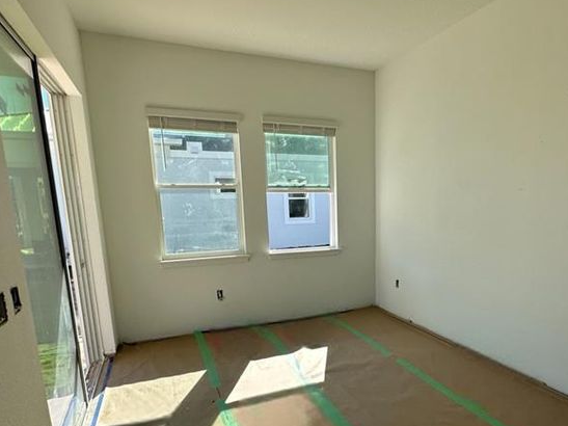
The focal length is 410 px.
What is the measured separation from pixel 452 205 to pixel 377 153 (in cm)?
147

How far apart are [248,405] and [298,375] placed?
553 mm

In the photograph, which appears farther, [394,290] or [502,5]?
[394,290]

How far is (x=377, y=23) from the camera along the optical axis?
360 cm

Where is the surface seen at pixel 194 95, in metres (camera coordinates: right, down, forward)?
(-0.80, -1.08, 4.32)

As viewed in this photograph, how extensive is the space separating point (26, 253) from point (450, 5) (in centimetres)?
325

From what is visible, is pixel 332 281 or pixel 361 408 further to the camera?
pixel 332 281

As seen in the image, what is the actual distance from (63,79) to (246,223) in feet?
6.40

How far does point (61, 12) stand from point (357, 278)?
11.9 ft

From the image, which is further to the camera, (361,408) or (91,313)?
(91,313)

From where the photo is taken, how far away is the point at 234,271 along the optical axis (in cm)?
447

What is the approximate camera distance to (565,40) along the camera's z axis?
256 cm

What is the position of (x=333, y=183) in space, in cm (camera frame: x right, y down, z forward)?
(62, -31, 481)

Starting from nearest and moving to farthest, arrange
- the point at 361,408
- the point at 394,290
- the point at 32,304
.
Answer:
the point at 32,304
the point at 361,408
the point at 394,290

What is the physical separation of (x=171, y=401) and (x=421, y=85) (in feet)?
11.7

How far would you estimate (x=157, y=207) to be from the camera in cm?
426

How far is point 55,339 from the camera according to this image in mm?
2341

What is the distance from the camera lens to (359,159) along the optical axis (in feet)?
16.0

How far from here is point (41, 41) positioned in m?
2.54

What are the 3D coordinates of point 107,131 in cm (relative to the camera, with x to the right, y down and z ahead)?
(-153, -68, 414)

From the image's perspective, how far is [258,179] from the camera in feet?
14.8

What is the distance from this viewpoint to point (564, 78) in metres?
2.56

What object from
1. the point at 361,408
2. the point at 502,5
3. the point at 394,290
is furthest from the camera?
the point at 394,290
